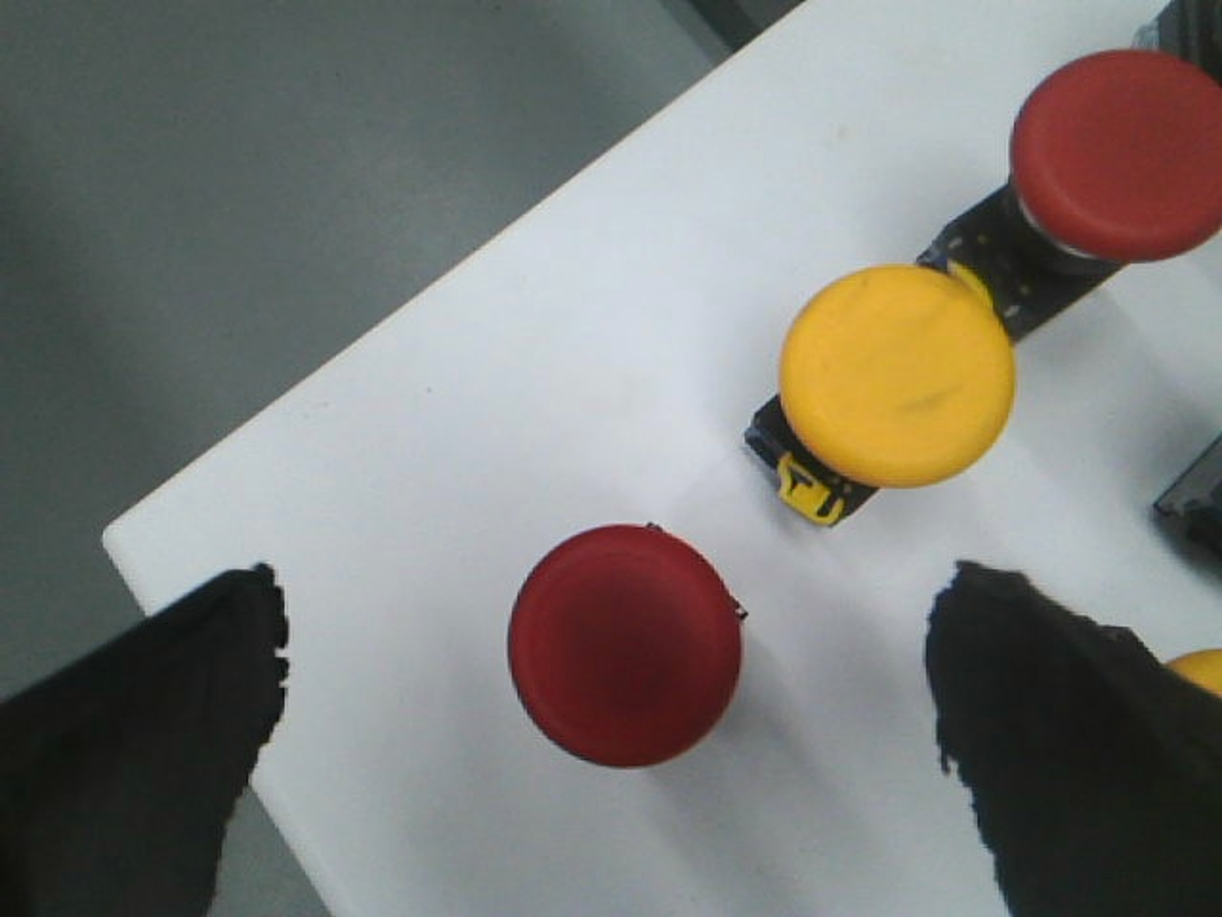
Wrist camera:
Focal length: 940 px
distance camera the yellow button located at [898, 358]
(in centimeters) 15.7 centimeters
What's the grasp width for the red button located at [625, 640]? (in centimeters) 3.7 centimeters
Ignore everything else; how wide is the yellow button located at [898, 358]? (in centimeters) 3.7 centimeters
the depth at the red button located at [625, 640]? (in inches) 5.9 inches
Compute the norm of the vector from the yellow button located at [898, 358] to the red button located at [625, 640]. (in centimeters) 6.5 centimeters
